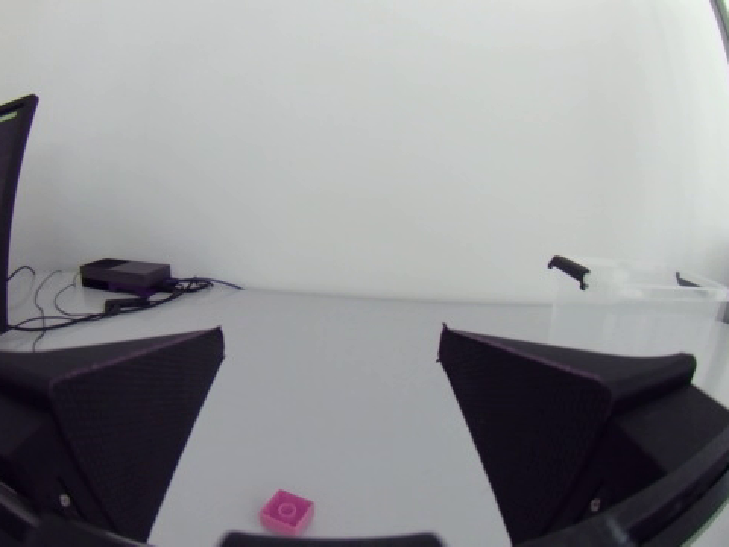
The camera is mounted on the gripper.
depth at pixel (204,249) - 81.0cm.
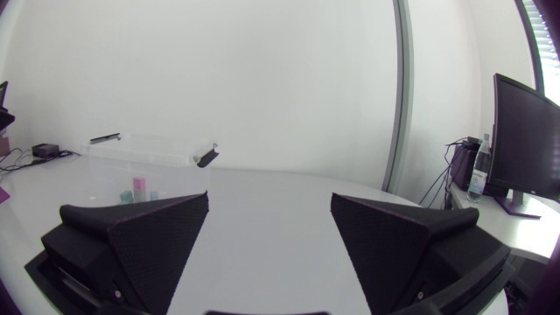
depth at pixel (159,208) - 6.0cm.
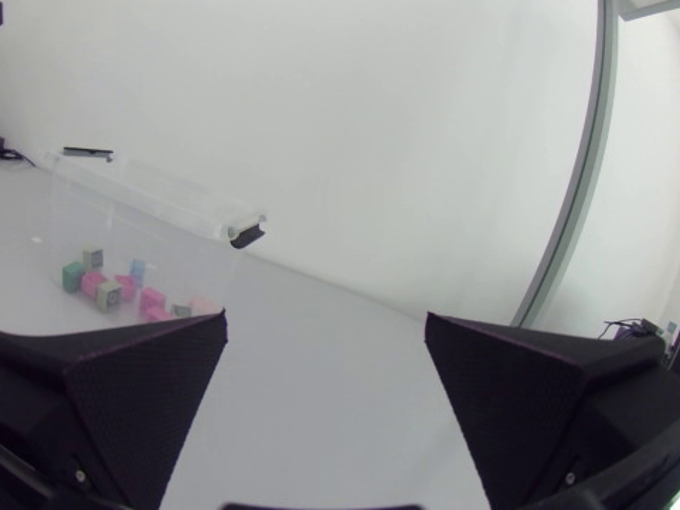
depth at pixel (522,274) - 87.7cm.
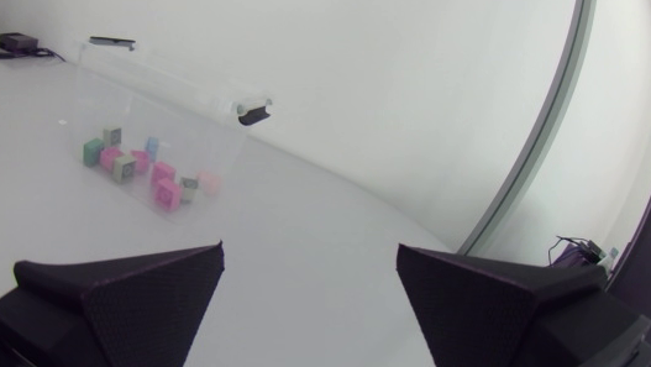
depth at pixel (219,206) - 40.3cm.
